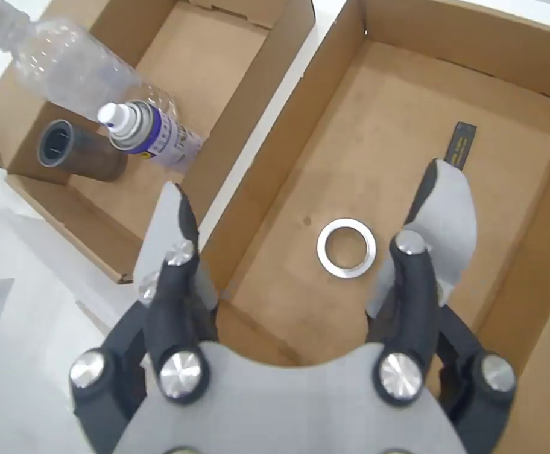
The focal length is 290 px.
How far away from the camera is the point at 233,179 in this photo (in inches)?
11.87

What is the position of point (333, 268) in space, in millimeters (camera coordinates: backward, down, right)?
(-250, 35, 51)

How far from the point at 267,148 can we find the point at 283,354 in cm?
17.7

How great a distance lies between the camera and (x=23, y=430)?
0.295m

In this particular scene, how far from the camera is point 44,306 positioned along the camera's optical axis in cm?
35.7

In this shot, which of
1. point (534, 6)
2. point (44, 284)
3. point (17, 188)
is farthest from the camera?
point (44, 284)

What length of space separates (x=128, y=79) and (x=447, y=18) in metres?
0.282

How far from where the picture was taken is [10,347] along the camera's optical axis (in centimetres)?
34.7

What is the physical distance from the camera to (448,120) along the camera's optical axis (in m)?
0.236

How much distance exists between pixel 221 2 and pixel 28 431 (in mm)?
491

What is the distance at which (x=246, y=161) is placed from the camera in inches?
11.75

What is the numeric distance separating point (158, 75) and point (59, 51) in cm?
16.0

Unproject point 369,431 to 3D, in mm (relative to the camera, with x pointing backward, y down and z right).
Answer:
(-56, 37, 17)

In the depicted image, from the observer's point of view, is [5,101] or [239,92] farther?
[5,101]

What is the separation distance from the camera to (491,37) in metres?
0.189

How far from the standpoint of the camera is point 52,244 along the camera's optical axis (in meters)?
0.256

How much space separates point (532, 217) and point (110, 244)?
1.209 ft

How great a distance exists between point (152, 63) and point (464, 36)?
351 mm

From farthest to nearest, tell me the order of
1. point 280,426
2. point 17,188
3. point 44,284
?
point 44,284 → point 17,188 → point 280,426

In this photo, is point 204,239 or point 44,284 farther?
point 44,284

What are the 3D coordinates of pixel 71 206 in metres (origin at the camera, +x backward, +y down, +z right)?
(-0.321, -0.022, -0.219)

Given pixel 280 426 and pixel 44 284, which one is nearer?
pixel 280 426

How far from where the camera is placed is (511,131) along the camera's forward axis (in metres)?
0.219
